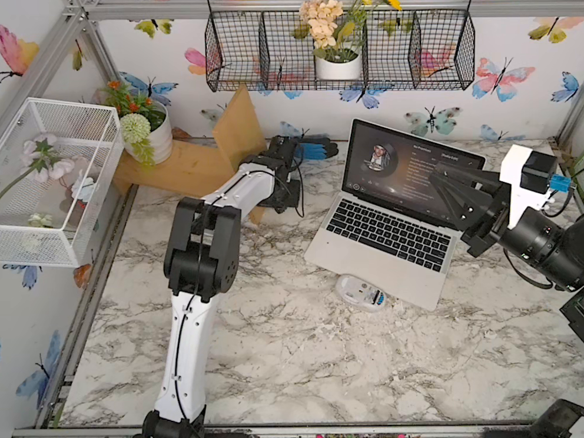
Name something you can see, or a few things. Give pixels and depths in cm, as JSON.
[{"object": "white pot peach flowers", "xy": [338, 36], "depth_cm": 87.9}, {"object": "white pot green plant", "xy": [146, 129], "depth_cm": 95.6}, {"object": "white wireless mouse", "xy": [354, 289], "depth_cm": 92.2}]
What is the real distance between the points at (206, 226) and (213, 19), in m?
0.51
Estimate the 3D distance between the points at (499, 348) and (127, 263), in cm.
81.0
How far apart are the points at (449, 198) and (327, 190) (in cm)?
60.6
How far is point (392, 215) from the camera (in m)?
1.07
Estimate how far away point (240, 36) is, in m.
0.98
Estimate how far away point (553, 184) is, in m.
0.44
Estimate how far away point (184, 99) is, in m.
1.17
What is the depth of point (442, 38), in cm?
99.5
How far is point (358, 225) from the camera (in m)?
1.05
